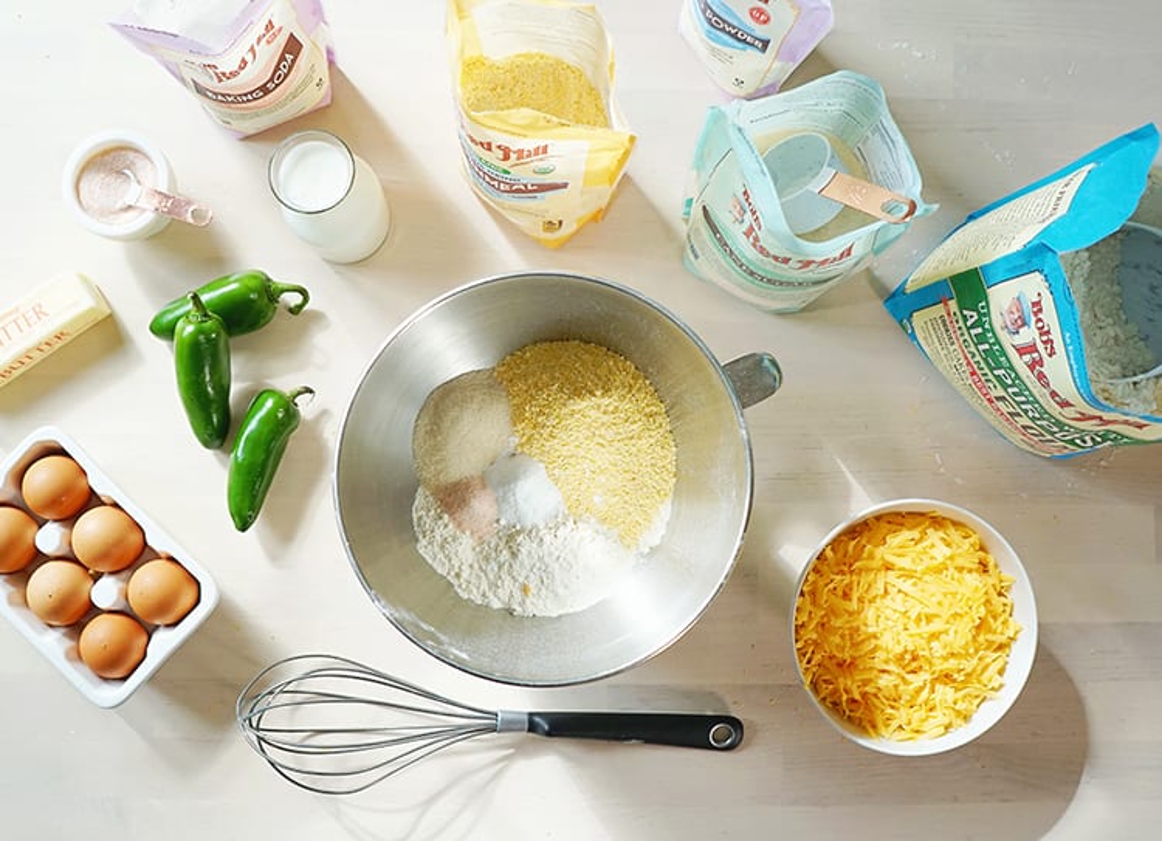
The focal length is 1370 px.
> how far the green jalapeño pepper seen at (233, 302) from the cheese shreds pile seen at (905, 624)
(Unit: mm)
around 435 mm
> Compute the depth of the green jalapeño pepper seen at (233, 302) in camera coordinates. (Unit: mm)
around 814 mm
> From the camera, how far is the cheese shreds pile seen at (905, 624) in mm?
around 784 mm
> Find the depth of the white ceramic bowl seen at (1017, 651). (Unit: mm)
around 796 mm
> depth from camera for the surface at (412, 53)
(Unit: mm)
around 857 mm
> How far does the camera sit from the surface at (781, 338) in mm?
around 854 mm
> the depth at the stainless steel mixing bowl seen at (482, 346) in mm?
around 813 mm
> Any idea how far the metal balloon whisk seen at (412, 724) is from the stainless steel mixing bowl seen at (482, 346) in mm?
around 234 mm
